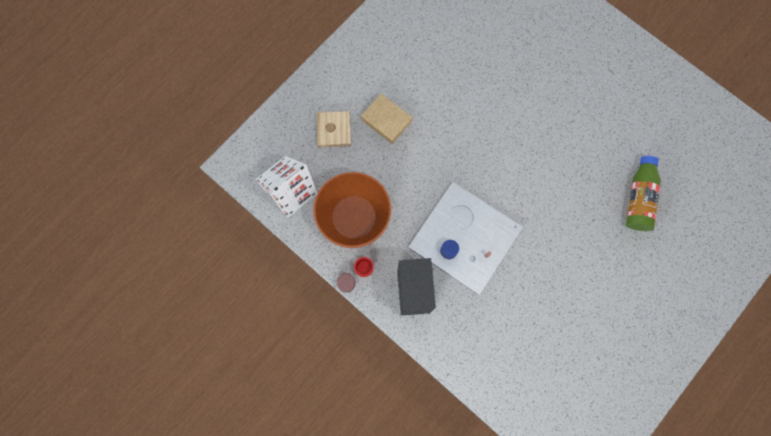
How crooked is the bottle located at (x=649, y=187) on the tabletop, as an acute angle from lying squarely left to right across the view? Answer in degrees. 77°
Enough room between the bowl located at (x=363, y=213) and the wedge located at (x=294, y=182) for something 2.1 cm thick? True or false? False
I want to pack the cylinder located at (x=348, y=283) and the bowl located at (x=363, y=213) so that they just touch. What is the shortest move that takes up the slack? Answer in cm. 4.4 cm
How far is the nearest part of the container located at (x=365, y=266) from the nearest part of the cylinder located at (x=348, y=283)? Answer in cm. 0.8 cm
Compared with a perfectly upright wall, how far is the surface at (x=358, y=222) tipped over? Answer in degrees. 90°
